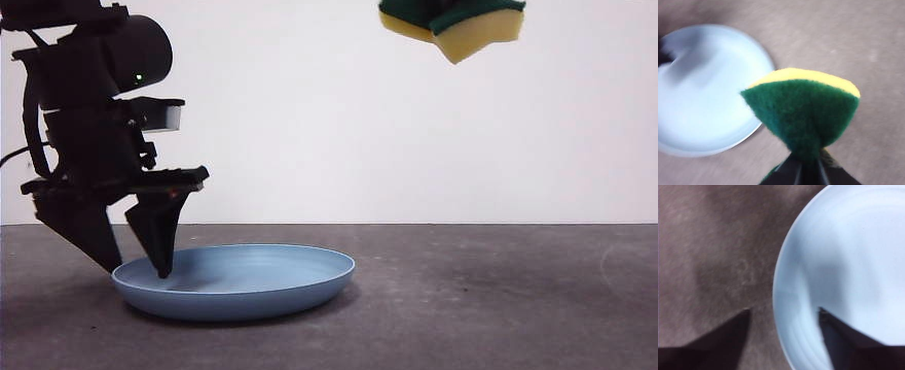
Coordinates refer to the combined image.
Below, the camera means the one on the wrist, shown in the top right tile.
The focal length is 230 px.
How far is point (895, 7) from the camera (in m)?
0.471
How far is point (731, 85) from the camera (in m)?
0.355
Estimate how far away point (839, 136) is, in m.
0.115
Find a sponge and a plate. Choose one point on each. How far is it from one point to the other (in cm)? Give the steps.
Sponge: at (805, 113), depth: about 9.8 cm
Plate: at (698, 107), depth: about 33.6 cm
Gap in the image plane: about 16.0 cm
Depth gap = 33.6 - 9.8 = 23.8 cm
Total distance = sqrt(gap in the image plane^2 + depth gap^2) = sqrt(16.0^2 + 23.8^2) = 28.7 cm
